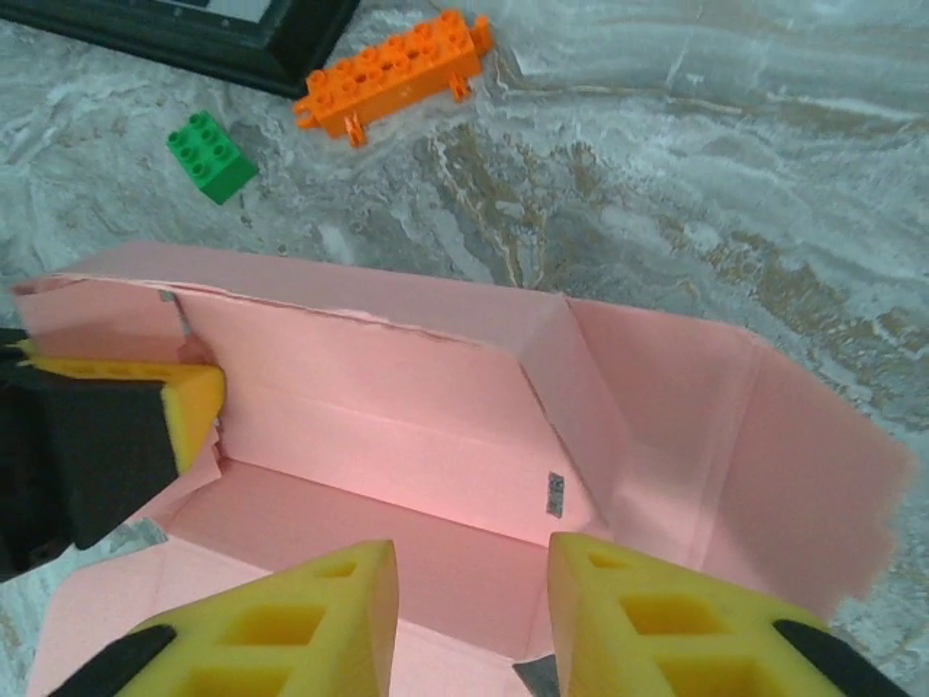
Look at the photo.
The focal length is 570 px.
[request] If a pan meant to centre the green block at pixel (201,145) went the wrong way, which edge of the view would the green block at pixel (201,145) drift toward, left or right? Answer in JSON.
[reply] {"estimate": "left"}
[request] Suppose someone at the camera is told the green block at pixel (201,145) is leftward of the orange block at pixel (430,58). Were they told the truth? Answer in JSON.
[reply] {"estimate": "yes"}
